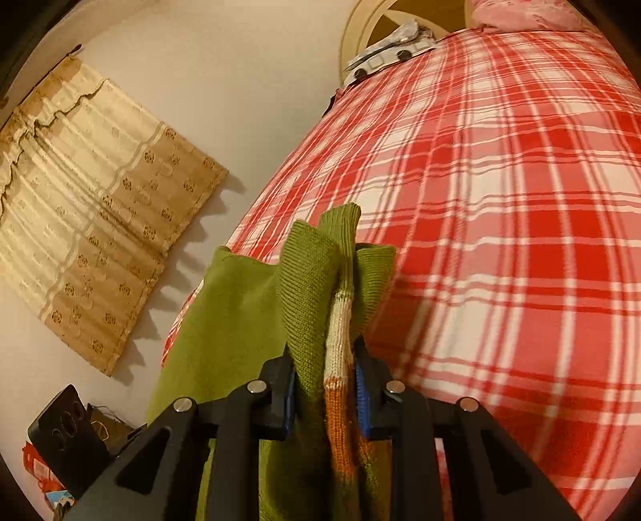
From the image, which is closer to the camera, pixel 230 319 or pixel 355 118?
pixel 230 319

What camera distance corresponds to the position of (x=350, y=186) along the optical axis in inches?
14.24

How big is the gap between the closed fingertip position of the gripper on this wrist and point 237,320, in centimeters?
8.3

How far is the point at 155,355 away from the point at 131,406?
17.28 inches

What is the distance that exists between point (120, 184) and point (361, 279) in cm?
153.7

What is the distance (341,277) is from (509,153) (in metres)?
0.250

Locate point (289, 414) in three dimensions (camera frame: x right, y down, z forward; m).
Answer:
(-0.011, 0.044, 0.070)

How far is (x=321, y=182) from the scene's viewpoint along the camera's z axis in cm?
45.8

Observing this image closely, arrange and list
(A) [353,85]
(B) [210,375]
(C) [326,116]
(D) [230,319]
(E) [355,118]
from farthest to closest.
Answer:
1. (A) [353,85]
2. (C) [326,116]
3. (E) [355,118]
4. (D) [230,319]
5. (B) [210,375]

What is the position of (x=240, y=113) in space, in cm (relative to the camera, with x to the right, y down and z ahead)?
(-59.9, -118.4, 144.2)

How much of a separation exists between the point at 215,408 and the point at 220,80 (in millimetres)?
2067

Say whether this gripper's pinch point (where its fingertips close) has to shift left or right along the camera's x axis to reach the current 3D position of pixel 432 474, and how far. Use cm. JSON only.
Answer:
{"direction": "right", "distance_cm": 2.5}

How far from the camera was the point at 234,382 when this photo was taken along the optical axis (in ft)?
0.479

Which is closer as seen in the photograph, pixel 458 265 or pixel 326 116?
pixel 458 265

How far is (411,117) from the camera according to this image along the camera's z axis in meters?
0.376

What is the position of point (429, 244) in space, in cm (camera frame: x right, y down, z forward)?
(9.9, -2.9, 21.3)

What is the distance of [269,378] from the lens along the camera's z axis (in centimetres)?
8.3

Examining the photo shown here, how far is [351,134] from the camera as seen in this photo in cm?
53.4

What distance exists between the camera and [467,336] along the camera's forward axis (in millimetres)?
145

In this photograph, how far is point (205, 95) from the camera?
124.4 centimetres

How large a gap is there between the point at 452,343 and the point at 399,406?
0.351ft

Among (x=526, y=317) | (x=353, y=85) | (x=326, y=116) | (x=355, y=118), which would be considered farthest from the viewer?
(x=353, y=85)

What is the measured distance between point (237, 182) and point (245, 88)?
2.679 feet

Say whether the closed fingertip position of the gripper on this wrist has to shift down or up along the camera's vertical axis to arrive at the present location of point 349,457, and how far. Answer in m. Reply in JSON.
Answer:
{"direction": "down", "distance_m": 0.030}

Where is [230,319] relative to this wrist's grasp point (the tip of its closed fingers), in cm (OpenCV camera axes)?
(-7.3, -0.3, 5.1)

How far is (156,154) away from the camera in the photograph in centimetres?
108.6

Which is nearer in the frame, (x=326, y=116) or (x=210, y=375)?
(x=210, y=375)
